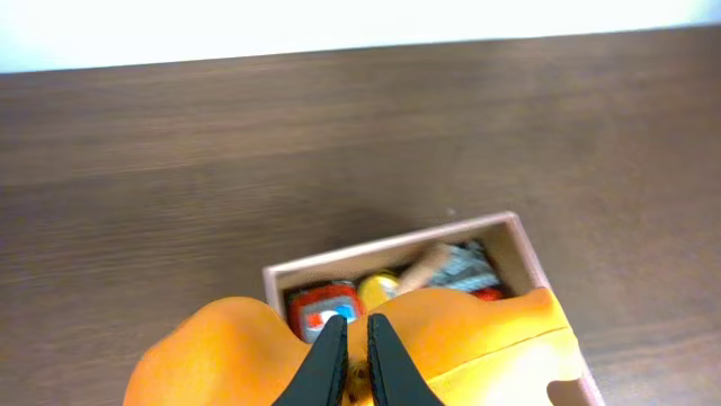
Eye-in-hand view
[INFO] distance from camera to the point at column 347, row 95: 0.447 m
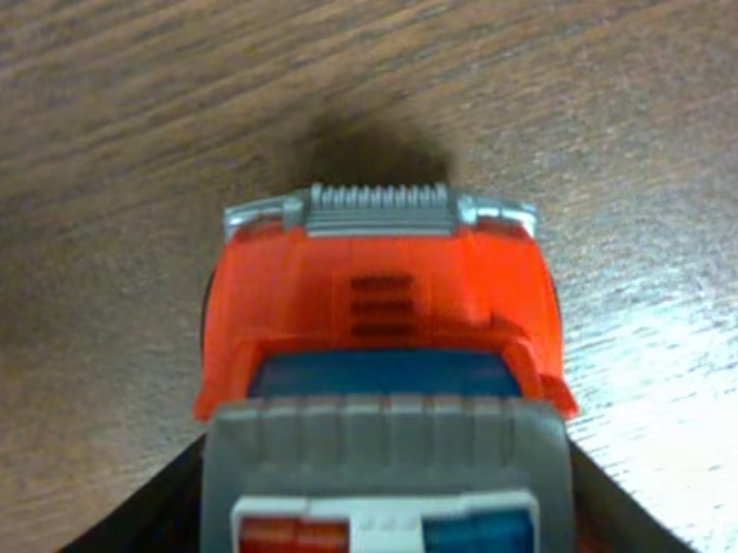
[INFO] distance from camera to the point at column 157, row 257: 0.112 m
